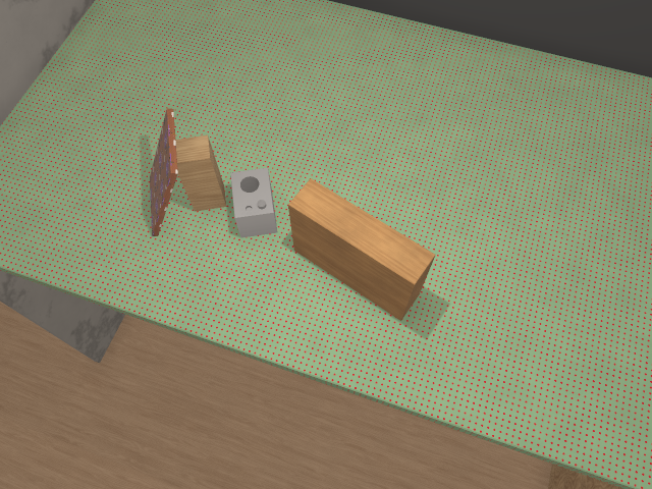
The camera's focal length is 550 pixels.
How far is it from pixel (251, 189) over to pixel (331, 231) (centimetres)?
roughly 24.7 centimetres
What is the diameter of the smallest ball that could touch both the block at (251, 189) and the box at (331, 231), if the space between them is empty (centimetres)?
roughly 4.6 centimetres
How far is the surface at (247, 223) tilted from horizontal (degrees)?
roughly 90°
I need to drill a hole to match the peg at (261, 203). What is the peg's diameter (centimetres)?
roughly 1.4 centimetres
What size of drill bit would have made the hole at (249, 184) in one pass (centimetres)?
roughly 3.3 centimetres
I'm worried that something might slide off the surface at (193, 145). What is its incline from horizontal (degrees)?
roughly 0°
